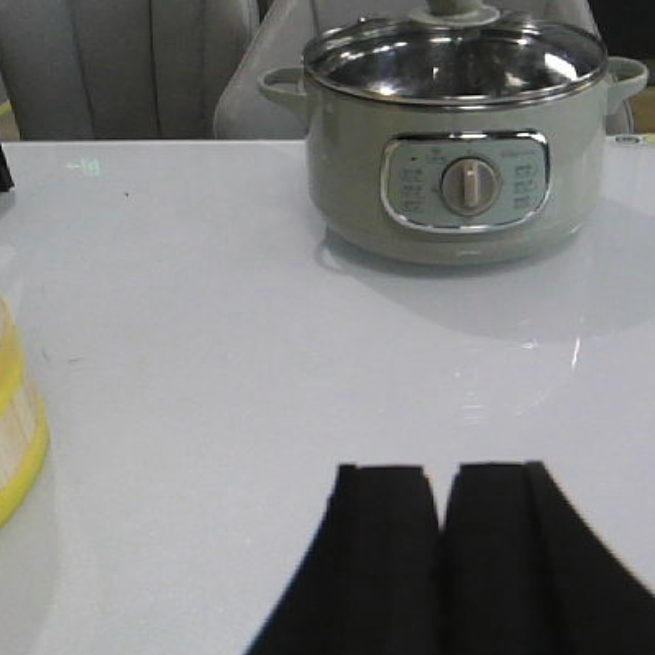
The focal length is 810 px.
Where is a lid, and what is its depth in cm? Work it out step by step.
Position in the image: (458, 54)
Edges: (314, 39), (600, 39)
Apparent size = 600 - 314 = 286 px
Physical size: about 23.0 cm
Distance = focal length * physical size / apparent size = 810 * 23.0 / 286 = 65.1 cm
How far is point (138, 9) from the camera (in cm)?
142.1
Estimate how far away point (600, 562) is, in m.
0.092
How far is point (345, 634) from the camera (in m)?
0.082
